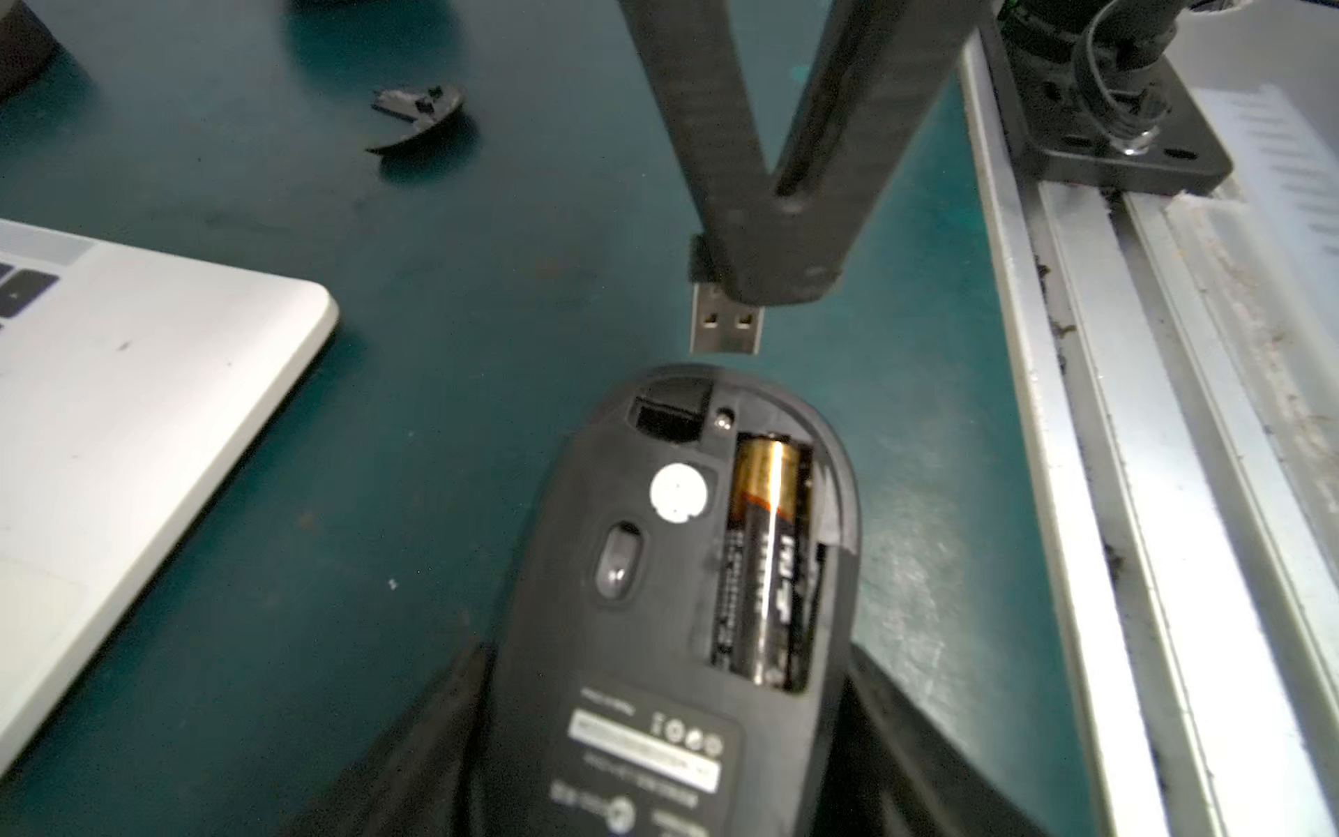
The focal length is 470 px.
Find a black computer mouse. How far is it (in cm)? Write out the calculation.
Location: (674, 580)
Opposite edges: (512, 583), (848, 648)
Size in pixels = √((848 − 512)² + (648 − 583)²) = 342 px
Actual size ≈ 5.3 cm
Distance = focal length × actual size ÷ size in pixels = 470 × 5.3 ÷ 342 = 7.3 cm
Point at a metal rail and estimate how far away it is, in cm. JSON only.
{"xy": [1086, 433], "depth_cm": 12.9}
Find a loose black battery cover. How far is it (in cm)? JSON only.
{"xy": [420, 115], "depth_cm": 20.6}
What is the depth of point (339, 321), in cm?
14.9
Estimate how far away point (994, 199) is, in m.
0.177
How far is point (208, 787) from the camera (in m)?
0.090
